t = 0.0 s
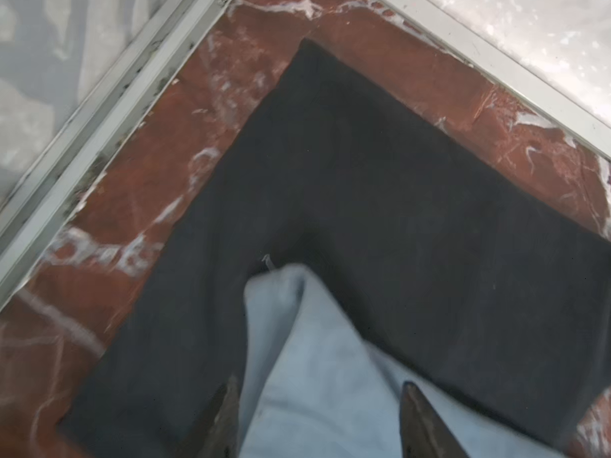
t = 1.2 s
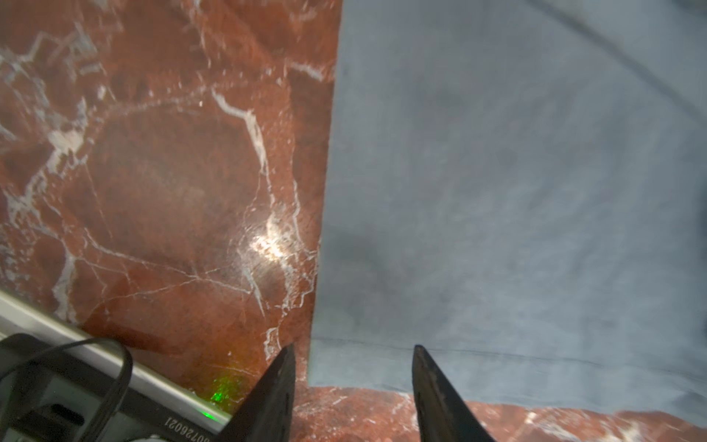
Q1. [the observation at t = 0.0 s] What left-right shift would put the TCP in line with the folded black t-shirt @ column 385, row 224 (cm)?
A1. right: 4.1

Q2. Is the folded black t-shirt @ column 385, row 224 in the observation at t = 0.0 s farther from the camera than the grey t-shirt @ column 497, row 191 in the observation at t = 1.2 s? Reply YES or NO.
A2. YES

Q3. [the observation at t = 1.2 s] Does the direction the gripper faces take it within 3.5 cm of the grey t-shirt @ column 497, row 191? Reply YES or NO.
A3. NO

